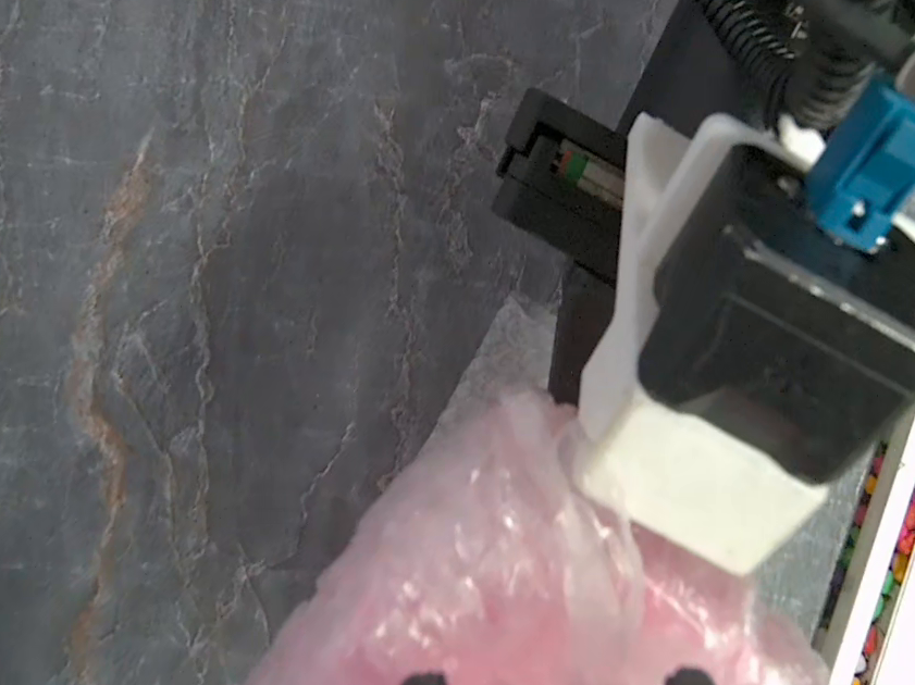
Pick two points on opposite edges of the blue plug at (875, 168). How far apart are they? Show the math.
Physical span: about 1.2 cm
Edges: (828, 135), (912, 194)
Span in the image = sqrt((912 - 828)^2 + (194 - 135)^2) = 103 px
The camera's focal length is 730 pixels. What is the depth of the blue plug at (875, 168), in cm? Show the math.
Distance = focal length * physical span / span in the image = 730 * 1.2 / 103 = 8.5 cm
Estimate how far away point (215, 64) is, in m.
0.266
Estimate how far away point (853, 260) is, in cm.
9.2
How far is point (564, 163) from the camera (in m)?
0.165
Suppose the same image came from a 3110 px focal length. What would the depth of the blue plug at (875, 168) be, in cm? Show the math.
Distance = focal length * physical span / span in the image = 3110 * 1.2 / 103 = 36.2 cm
